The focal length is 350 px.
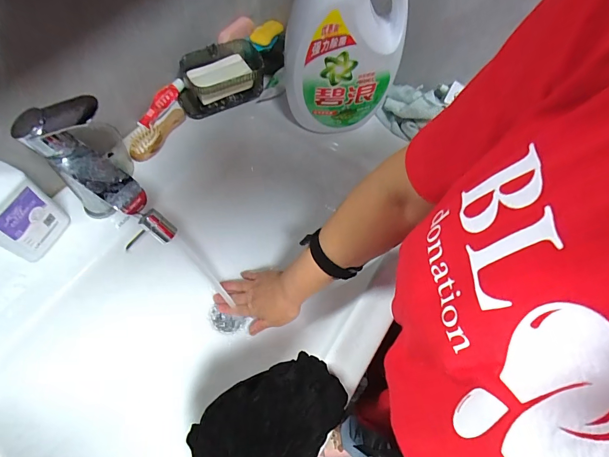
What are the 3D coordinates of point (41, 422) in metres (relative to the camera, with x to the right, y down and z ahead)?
(-0.336, 0.247, 0.422)

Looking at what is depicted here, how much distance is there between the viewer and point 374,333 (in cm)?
46.3

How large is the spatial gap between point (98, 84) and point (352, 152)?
0.417 m

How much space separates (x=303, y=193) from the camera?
652 mm

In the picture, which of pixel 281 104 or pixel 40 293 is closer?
pixel 40 293

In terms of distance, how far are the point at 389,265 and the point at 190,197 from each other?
0.346 m

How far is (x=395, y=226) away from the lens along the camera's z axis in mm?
383

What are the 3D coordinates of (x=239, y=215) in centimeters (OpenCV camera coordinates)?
(-12.0, -2.3, 63.6)

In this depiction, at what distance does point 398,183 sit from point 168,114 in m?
0.433

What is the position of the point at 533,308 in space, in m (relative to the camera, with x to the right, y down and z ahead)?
(0.108, 0.038, 0.171)

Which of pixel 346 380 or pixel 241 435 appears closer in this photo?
pixel 241 435

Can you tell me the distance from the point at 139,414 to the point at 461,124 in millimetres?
535

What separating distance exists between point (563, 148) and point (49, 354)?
23.68 inches

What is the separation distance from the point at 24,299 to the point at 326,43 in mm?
539

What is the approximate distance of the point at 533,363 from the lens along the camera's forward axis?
0.563 ft

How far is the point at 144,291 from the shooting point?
0.551 meters

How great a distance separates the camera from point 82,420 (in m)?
0.447

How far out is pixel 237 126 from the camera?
25.09 inches

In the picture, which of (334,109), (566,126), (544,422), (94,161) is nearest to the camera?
(544,422)

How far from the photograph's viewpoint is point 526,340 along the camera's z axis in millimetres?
175

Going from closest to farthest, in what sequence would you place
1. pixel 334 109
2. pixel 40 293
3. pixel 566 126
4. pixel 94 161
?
1. pixel 566 126
2. pixel 94 161
3. pixel 40 293
4. pixel 334 109

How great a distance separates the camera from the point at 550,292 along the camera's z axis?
0.543 feet

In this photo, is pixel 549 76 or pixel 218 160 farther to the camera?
pixel 218 160
